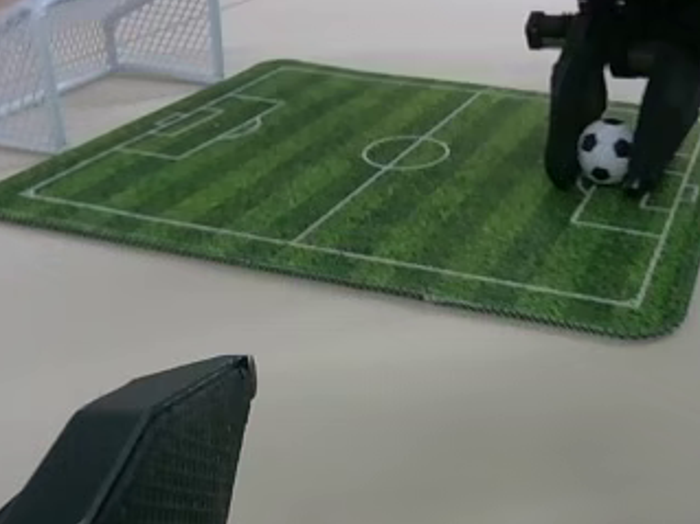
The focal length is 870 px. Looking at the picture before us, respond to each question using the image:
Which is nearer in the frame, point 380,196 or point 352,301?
point 352,301

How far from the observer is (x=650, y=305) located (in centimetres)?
22.4

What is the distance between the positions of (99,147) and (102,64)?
4.59 inches

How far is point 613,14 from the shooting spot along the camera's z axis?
307mm

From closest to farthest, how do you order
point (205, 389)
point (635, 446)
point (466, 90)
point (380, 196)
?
point (205, 389) < point (635, 446) < point (380, 196) < point (466, 90)

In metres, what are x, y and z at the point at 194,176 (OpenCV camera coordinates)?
(-0.054, -0.030, 0.324)

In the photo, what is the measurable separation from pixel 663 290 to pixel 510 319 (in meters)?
0.05

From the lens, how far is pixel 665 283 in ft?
0.77

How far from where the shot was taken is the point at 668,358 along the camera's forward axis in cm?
20.5

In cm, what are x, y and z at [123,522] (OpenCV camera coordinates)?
(-1.7, 2.0, 6.7)

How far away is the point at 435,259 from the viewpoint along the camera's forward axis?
0.839ft

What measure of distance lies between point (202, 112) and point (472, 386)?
225 mm

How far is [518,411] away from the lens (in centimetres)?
19.2

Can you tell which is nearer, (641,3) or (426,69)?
(641,3)

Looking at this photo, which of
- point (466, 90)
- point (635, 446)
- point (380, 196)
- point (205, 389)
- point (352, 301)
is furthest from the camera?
point (466, 90)

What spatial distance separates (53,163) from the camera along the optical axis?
0.34 m

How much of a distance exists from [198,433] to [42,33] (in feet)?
0.89

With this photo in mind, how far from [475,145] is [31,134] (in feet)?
0.57

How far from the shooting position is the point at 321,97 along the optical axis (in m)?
0.40

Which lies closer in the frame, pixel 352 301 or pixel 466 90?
pixel 352 301

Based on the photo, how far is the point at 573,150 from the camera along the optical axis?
296 mm

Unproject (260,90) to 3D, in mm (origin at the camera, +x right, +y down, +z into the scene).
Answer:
(-39, -78, 415)

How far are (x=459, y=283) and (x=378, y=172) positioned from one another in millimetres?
89
